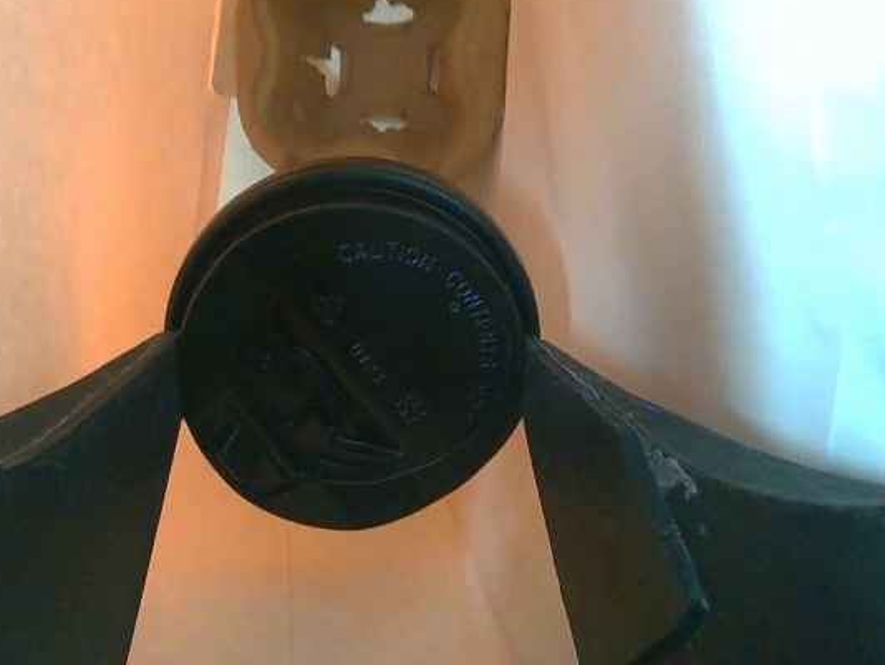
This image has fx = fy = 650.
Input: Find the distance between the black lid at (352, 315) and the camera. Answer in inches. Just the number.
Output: 5.5
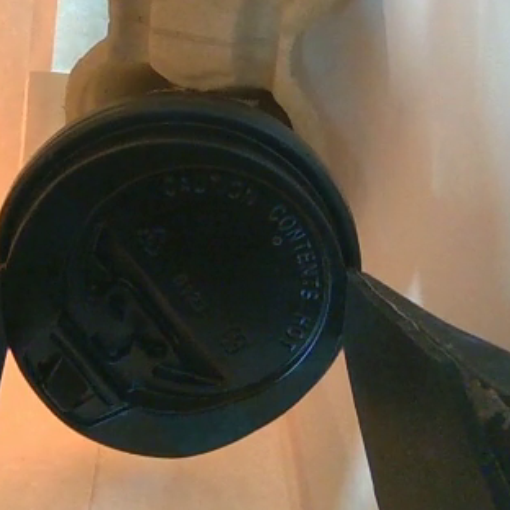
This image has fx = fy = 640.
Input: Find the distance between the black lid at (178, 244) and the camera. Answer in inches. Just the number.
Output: 5.5
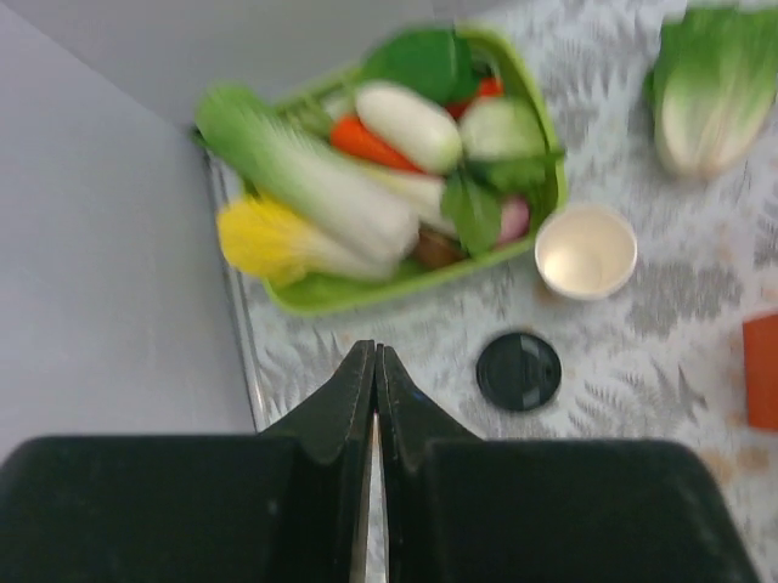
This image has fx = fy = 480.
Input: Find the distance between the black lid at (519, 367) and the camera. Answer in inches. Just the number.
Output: 21.0
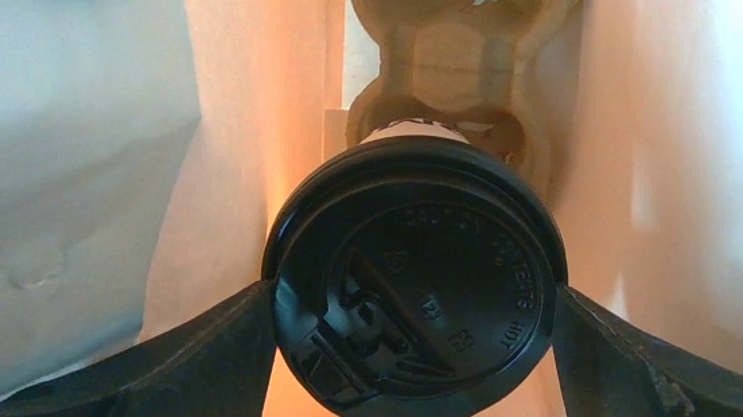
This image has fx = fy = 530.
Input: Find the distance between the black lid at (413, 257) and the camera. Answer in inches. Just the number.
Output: 5.4
